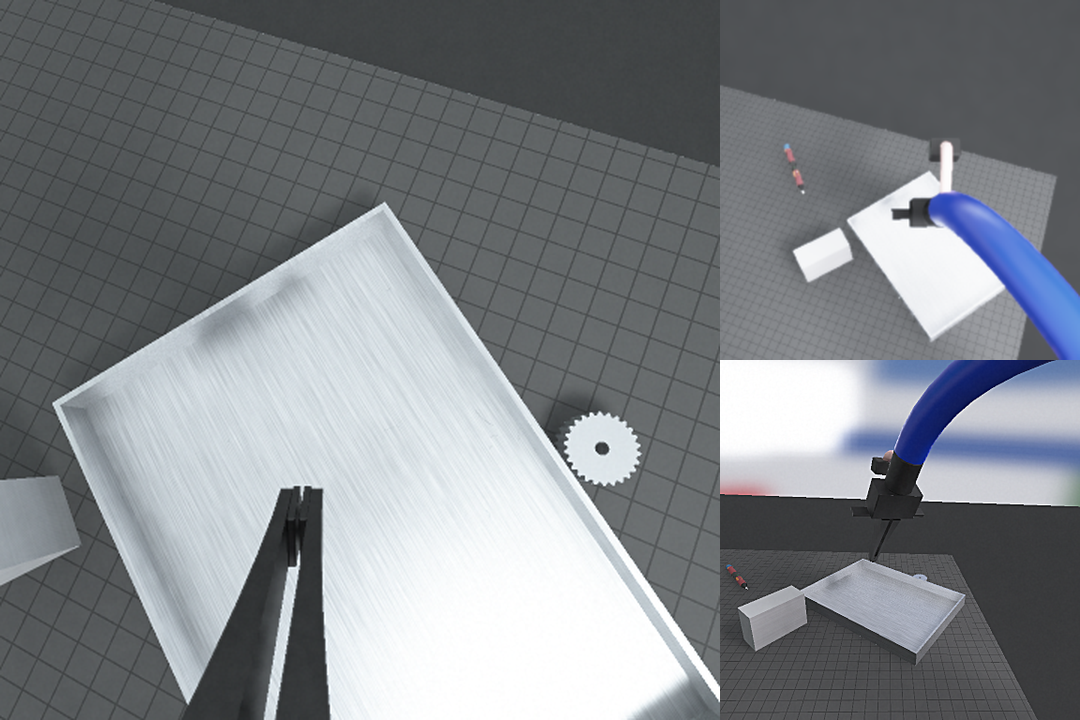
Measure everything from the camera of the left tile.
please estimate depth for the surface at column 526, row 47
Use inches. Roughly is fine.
around 47 in

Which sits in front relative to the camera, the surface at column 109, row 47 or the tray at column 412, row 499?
the tray at column 412, row 499

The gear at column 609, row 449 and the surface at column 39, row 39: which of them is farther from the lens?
the surface at column 39, row 39

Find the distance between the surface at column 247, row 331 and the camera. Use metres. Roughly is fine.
around 0.24 m

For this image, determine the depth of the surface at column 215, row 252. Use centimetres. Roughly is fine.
around 25 cm

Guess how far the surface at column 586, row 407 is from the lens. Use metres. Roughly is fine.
around 0.23 m

